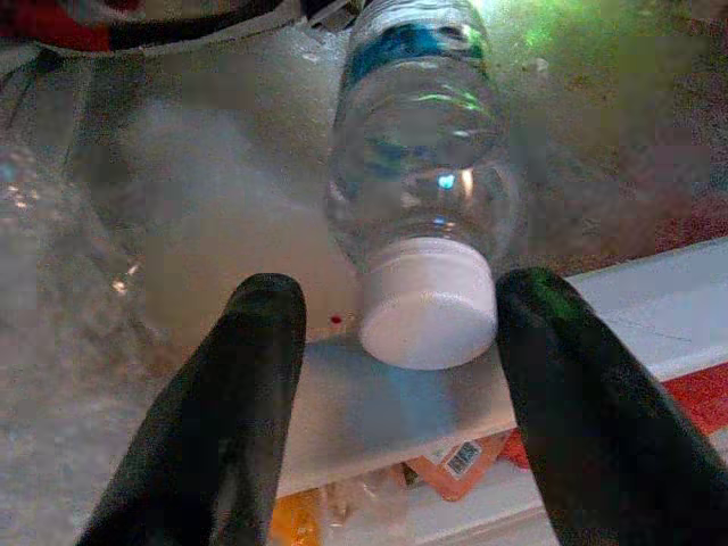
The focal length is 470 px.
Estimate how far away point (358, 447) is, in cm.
10.7
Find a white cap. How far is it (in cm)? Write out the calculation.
Pixel: (425, 306)
Edges: (363, 298), (495, 309)
Size in pixels = √((495 − 363)² + (309 − 298)²) = 132 px
Real size ≈ 2.6 cm
Depth = focal length × real size / size in pixels = 470 × 2.6 / 132 = 9.3 cm
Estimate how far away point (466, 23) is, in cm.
15.1
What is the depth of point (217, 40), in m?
0.258
